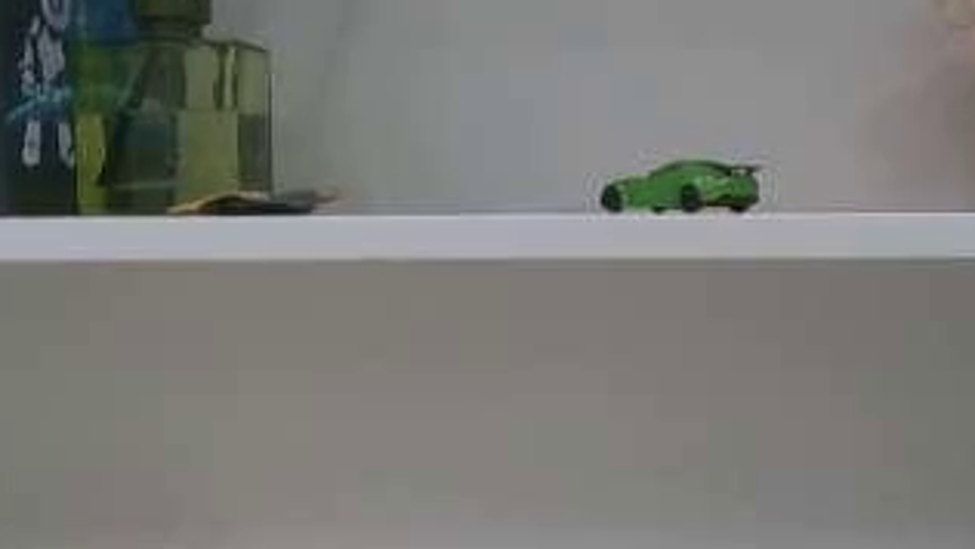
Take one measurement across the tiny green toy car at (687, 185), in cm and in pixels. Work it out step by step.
Actual size ≈ 7.5 cm
Edges: (606, 185), (757, 185)
Apparent size = 757 - 606 = 151 px
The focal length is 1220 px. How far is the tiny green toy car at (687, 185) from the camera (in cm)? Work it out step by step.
Depth = focal length · actual size / apparent size = 1220 · 7.5 / 151 = 60.6 cm
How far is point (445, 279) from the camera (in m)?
0.745
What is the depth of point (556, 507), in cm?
76.0
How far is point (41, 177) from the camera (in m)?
0.589
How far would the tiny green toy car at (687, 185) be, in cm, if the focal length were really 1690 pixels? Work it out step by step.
Depth = focal length · actual size / apparent size = 1690 · 7.5 / 151 = 83.9 cm
